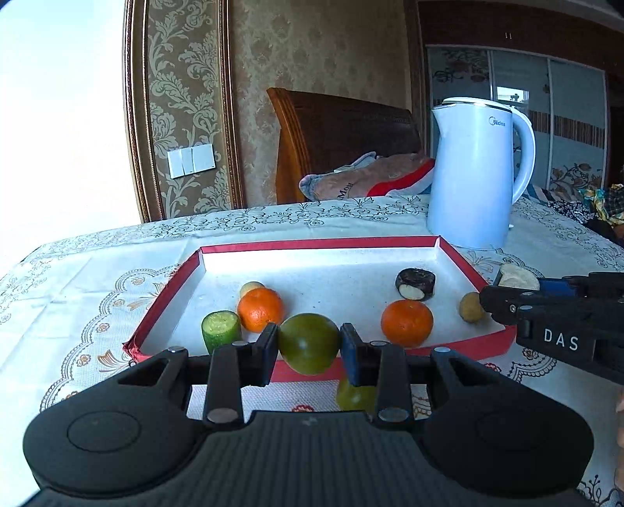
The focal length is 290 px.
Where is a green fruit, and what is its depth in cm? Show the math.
Position in the image: (308, 343)
Edges: (308, 312), (308, 375)
Apparent size = 375 − 312 = 63 px
Real size ≈ 3.2 cm
Depth = focal length × real size / apparent size = 290 × 3.2 / 63 = 14.7 cm
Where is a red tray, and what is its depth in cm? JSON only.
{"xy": [164, 304], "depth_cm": 26.3}
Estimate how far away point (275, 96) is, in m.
1.10
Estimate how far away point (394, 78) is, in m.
2.09
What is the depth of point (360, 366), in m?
0.10
